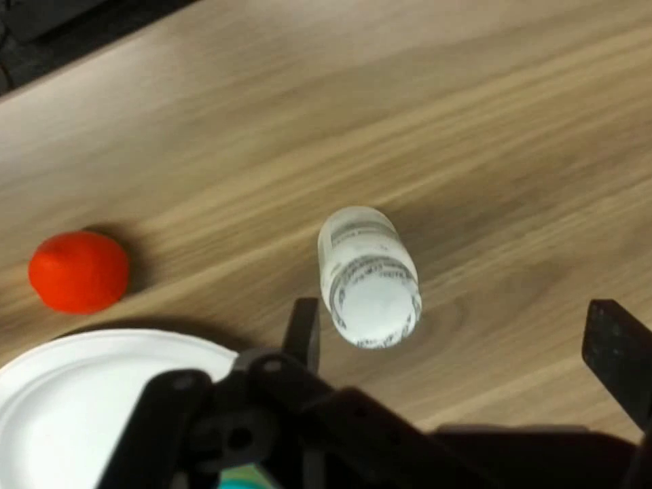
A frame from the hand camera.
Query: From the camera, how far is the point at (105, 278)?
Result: 25.6 cm.
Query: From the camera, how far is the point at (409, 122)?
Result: 26.9 cm.
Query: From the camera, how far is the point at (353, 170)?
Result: 27.7 cm.
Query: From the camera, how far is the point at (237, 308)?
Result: 30.3 cm.
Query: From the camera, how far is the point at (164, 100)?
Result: 26.1 cm.
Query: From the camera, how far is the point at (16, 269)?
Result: 28.9 cm.
